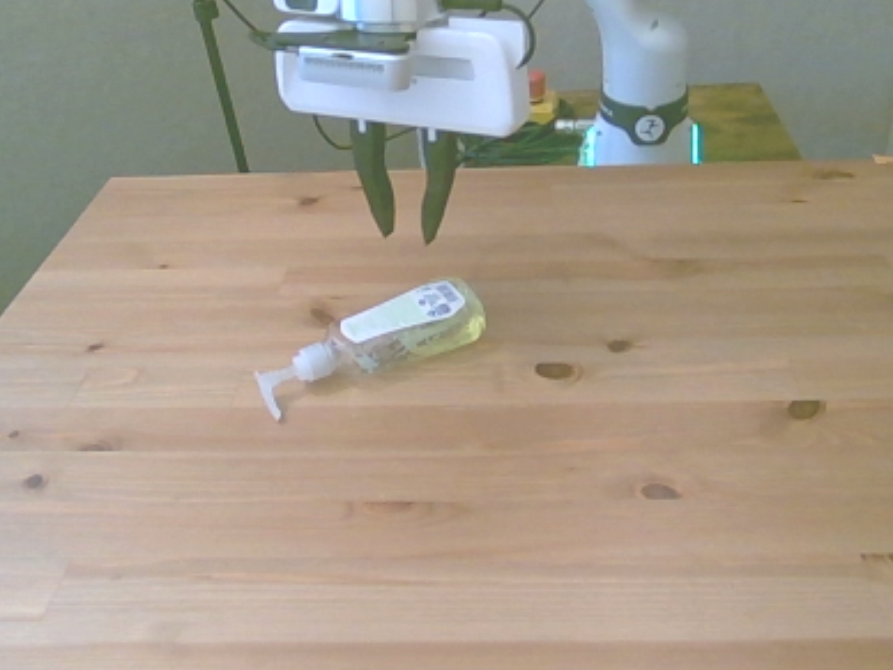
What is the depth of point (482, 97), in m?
0.63
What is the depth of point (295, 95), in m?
0.70
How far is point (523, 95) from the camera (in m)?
0.65
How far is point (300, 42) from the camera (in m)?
0.68
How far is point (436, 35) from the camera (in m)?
0.63
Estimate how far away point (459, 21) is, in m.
0.62
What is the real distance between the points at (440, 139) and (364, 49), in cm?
8.5
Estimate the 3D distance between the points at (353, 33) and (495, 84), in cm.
11.3
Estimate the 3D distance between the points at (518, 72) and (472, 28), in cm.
4.5
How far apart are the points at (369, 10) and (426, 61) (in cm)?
5.5
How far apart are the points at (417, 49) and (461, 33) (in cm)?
3.9
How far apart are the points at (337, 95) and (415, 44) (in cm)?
8.2
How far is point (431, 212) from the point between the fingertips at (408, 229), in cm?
3.3
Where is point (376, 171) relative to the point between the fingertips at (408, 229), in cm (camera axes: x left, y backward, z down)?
2.2, 2.4, -4.5
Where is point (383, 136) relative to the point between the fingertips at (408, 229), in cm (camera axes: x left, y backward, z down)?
1.6, 2.8, -7.1
